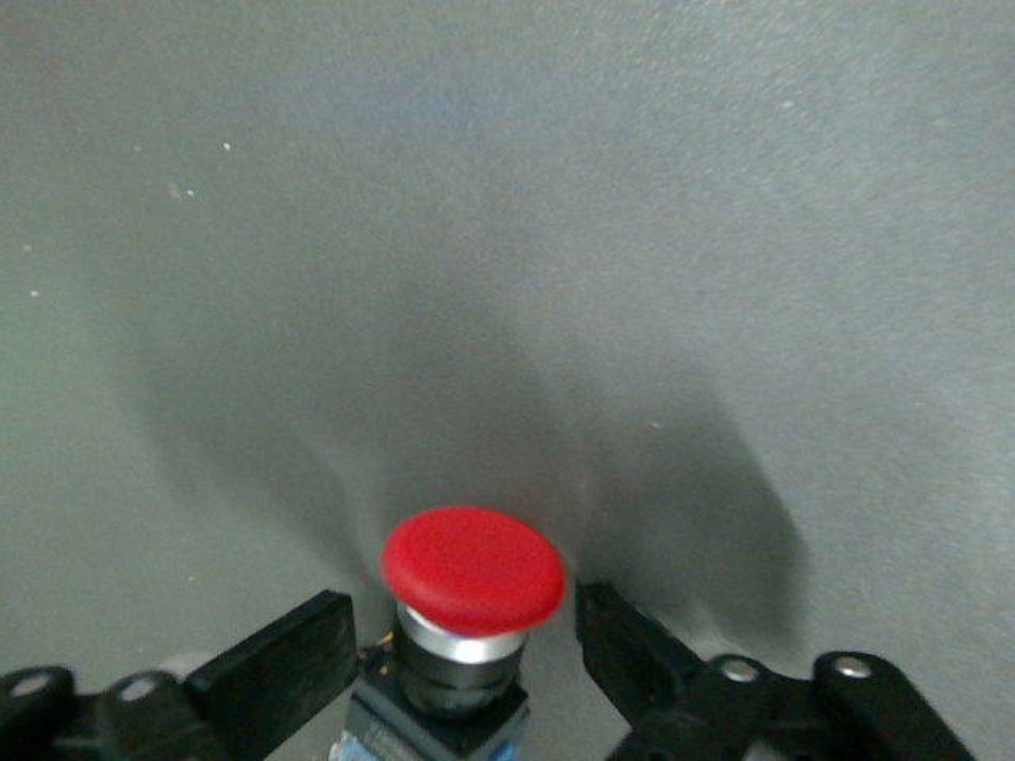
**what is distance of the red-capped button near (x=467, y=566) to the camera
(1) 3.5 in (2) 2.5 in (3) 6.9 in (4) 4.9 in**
4

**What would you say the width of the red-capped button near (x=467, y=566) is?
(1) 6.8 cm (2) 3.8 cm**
2

